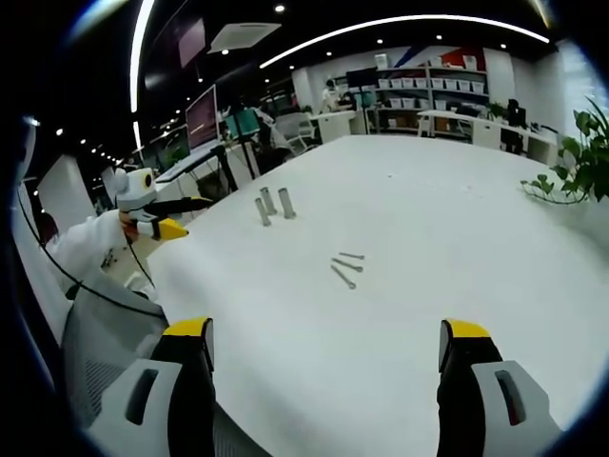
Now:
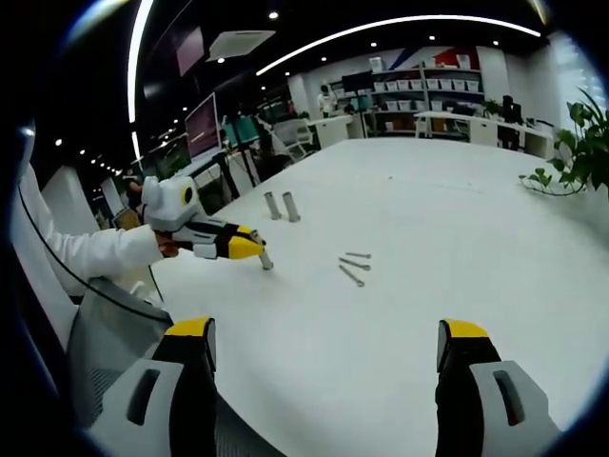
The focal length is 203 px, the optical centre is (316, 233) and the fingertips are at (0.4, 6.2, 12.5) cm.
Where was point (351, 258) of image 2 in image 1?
[344, 258]
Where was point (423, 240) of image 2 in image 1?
[420, 242]
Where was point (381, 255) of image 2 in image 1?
[375, 256]
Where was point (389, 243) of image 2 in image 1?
[385, 243]
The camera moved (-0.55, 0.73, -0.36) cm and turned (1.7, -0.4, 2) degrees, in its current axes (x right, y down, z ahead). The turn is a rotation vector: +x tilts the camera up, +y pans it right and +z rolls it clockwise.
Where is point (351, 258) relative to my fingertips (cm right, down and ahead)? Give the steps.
Same point in image 1: (344, 258)
Lens distortion: small
With the camera's turn undone = (344, 258) rotated by (-1.7, 0.4, -2) degrees = (347, 263)
Shift in y = 263 − 258 = 5 px, too small to triangulate
Depth ≈ 30.4 cm
Right of the camera = (x − centre x) × depth / focal length = (351 − 316) × 30.4 / 203 = 5.2 cm
Down from the camera = (y − centre y) × depth / focal length = (258 − 233) × 30.4 / 203 = 3.7 cm
Offset = (right, down, depth) − fingertips = (5.2, 3.7, 30.4) − (0.4, 6.2, 12.5) = (4.8, -2.5, 17.9) cm
Would the fingertips close on that exact spot? no
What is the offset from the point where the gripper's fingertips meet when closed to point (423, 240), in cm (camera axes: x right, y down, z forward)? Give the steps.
Same point in image 1: (420, 242)
Lens distortion: small
With the camera's turn undone = (420, 242) rotated by (-1.7, 0.4, -2) degrees = (422, 244)
Shift in y = 244 − 240 = 4 px, too small to triangulate
Depth ≈ 29.2 cm
Right of the camera ≈ 17.1 cm
Down from the camera ≈ 1.1 cm
Offset = (right, down, depth) − fingertips = (17.1, 1.1, 29.2) − (0.4, 6.2, 12.5) = (16.7, -5.1, 16.7) cm
Would the fingertips close on that exact spot? no
